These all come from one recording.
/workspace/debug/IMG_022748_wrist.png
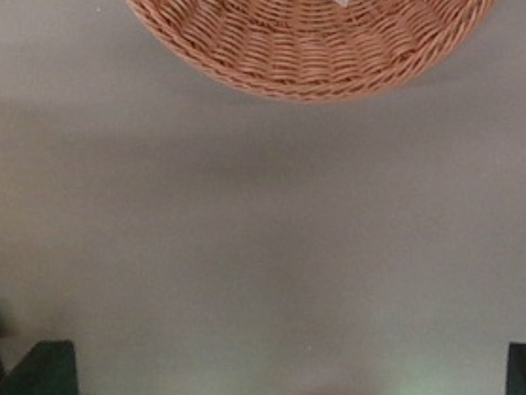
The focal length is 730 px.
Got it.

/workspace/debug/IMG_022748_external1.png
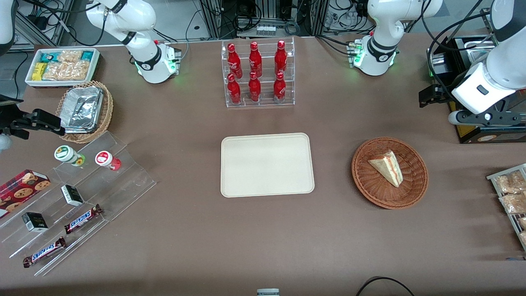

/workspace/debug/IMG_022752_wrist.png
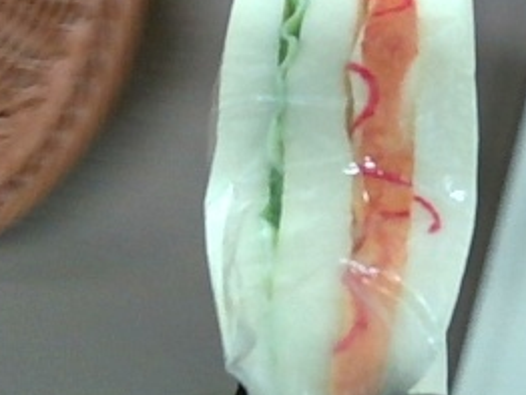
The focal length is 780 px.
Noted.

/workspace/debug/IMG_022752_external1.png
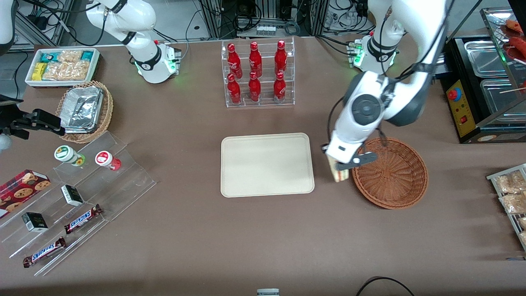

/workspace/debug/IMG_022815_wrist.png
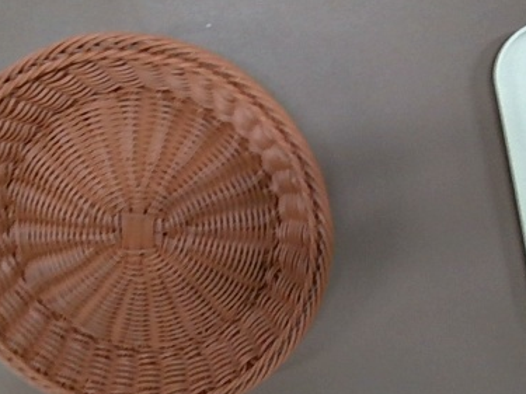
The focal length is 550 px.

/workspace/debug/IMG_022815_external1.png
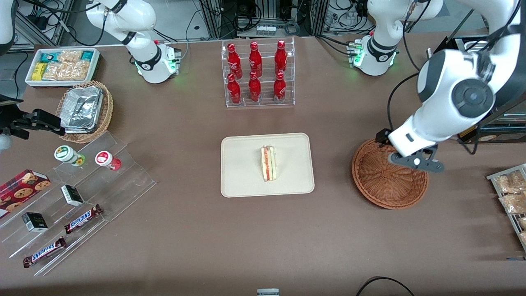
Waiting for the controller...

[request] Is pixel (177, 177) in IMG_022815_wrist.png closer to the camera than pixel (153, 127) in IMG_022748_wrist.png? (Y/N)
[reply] Y.
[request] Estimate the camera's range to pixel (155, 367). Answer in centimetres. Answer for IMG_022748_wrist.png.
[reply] 73.2 centimetres.
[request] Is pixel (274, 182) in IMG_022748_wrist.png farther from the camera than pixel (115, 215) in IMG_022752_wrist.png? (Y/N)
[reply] Y.
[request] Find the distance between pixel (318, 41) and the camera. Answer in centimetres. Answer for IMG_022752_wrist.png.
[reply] 14.1 centimetres.
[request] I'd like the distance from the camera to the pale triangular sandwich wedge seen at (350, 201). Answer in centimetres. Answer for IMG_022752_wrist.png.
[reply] 12.6 centimetres.
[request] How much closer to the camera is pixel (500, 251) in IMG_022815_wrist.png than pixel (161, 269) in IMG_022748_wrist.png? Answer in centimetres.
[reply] 22.5 centimetres.
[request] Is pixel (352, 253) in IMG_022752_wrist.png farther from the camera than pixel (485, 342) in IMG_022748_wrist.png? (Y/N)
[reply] N.
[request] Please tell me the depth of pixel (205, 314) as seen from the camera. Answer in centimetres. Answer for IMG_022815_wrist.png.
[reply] 44.7 centimetres.
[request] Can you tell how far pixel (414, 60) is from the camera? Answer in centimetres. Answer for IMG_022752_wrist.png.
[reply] 13.6 centimetres.
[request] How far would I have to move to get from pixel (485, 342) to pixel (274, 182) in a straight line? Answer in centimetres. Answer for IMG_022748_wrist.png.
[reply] 25.2 centimetres.
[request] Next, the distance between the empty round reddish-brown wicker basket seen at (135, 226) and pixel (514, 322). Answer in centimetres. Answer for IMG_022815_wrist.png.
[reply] 33.0 centimetres.
